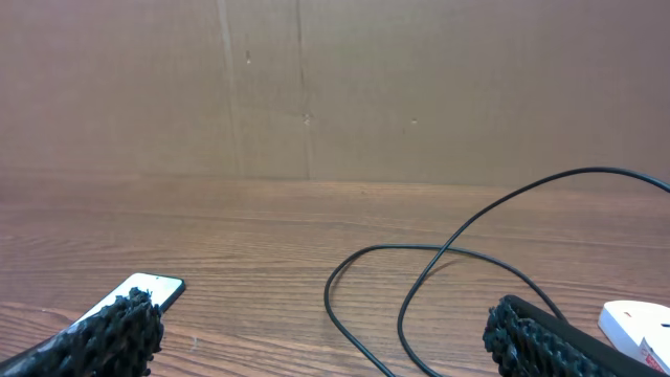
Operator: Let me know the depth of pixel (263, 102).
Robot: I'd say 0.624 meters.
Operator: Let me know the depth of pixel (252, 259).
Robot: I'd say 0.434 meters.
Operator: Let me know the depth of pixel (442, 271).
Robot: I'd say 0.389 meters.
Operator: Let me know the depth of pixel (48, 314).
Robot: I'd say 0.361 meters.
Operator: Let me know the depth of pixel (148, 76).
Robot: I'd say 0.652 meters.
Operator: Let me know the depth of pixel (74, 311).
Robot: I'd say 0.364 meters.
